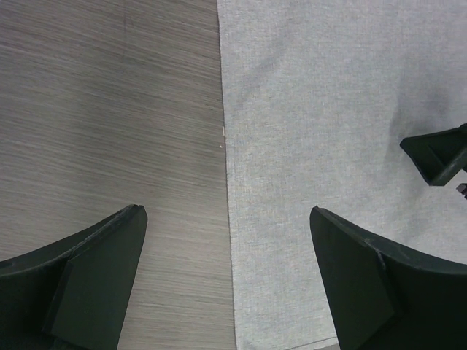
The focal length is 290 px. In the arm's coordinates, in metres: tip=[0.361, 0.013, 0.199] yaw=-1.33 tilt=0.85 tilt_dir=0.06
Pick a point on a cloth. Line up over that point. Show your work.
Cloth: at (330, 80)
Going straight down, the gripper lands at: (196, 185)
Error right in the image: about 0.161 m
Error up in the image: about 0.127 m
Image right, in the arm's axes = (cos(yaw), sin(yaw)) = (cos(-1.33), sin(-1.33)) = (0.238, -0.971)
Image up, in the arm's axes = (-sin(yaw), cos(yaw)) = (0.971, 0.238)
Move = error right * image right + error up * image up = 0.161 * (0.238, -0.971) + 0.127 * (0.971, 0.238) = (0.162, -0.126) m
Goal = tip + move = (0.361, 0.013) + (0.162, -0.126) = (0.523, -0.113) m
Distance to move = sqrt(0.162^2 + (-0.126)^2) = 0.205 m
Lined up already (within 0.02 m)? 0.205 >= 0.02, so no
